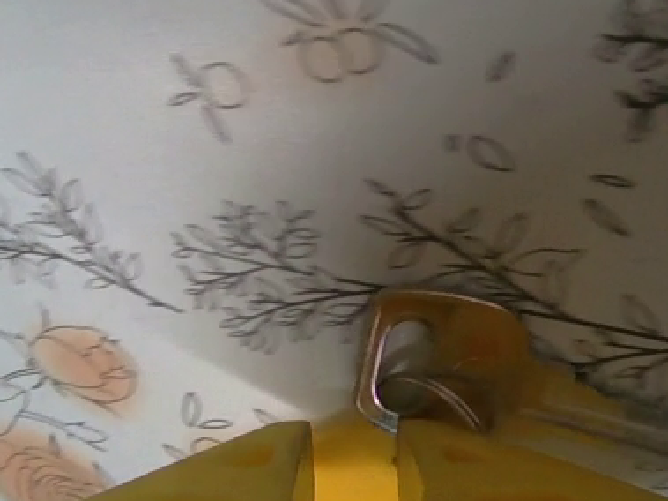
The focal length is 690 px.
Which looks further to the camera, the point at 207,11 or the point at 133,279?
the point at 133,279

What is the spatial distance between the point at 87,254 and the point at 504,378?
0.196 ft

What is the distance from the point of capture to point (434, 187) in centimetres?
7.7

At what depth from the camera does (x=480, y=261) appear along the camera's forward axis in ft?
0.264

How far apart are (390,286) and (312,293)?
0.42 inches

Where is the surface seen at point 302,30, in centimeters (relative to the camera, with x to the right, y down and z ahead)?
(-0.3, -2.3, 7.1)

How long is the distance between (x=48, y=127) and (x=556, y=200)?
64 millimetres

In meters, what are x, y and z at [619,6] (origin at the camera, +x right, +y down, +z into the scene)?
(0.026, -0.022, 0.061)

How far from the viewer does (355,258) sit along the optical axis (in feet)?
0.280

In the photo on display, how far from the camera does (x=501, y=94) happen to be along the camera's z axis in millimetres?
69

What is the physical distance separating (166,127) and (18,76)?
0.021 meters

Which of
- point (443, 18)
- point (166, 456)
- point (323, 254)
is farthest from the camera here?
point (166, 456)

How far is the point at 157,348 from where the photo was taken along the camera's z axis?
0.345 ft

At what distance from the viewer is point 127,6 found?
0.248ft

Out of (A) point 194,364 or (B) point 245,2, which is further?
(A) point 194,364

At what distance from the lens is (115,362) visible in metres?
0.110

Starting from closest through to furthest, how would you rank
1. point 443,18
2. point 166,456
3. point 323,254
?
1. point 443,18
2. point 323,254
3. point 166,456

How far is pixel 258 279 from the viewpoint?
0.302ft

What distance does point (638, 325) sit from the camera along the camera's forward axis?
7.9 centimetres

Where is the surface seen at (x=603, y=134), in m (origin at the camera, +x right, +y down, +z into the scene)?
(0.027, -0.012, 0.068)
